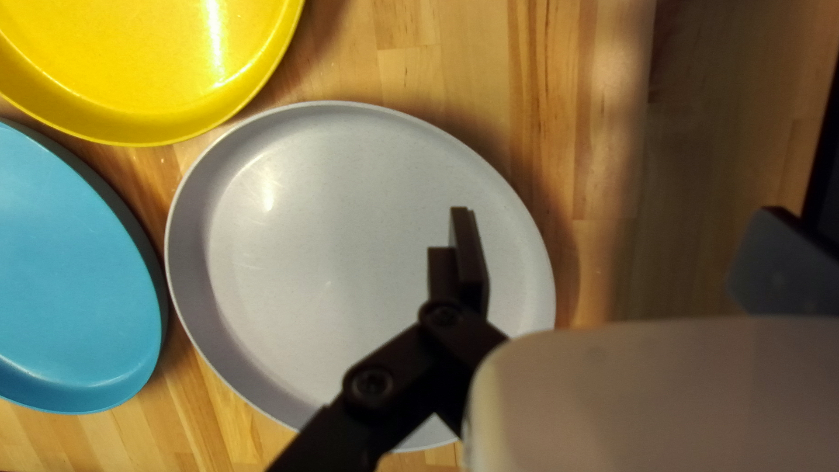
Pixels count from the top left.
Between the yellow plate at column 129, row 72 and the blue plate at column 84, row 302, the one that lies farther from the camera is the blue plate.
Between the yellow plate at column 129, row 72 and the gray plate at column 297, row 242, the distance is 5.5in.
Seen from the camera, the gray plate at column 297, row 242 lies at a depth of 12.0in.
